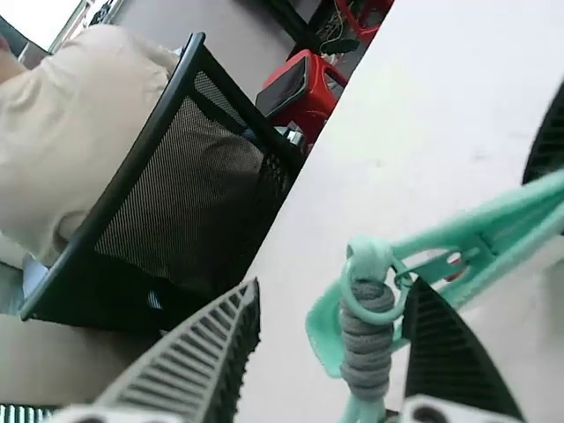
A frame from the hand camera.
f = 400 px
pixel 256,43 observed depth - 2166 millimetres
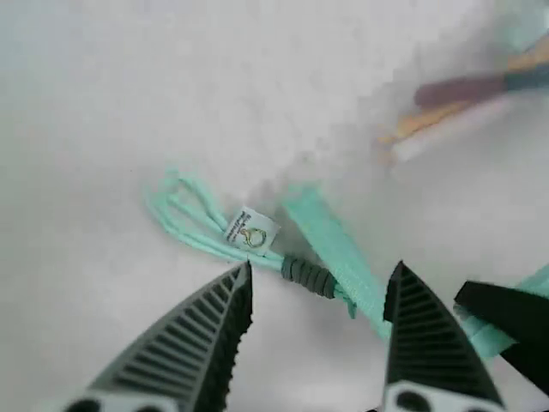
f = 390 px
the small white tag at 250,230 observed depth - 251 millimetres
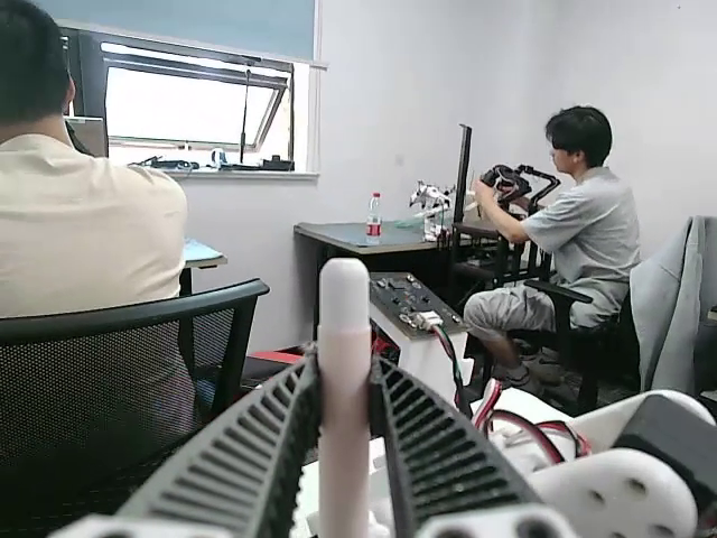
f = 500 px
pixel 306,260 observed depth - 2515 millimetres
